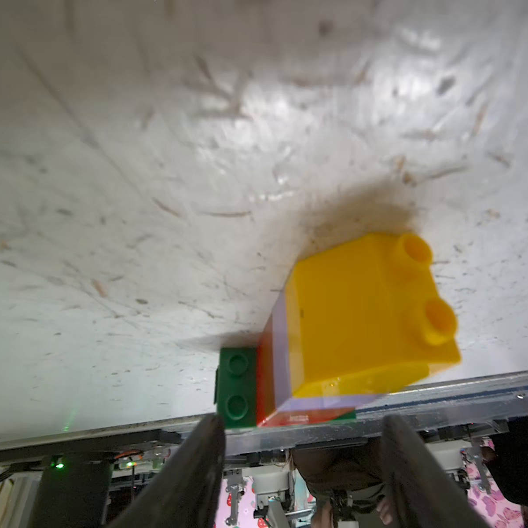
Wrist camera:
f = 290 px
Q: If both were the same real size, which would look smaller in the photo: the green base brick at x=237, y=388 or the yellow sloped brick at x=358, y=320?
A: The green base brick
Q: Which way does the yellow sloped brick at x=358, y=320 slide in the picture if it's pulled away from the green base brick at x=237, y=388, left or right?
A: Right
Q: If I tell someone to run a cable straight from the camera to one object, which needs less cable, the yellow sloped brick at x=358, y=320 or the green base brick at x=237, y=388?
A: The yellow sloped brick
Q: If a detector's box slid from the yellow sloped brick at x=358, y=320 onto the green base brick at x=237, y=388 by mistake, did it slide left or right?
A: Left
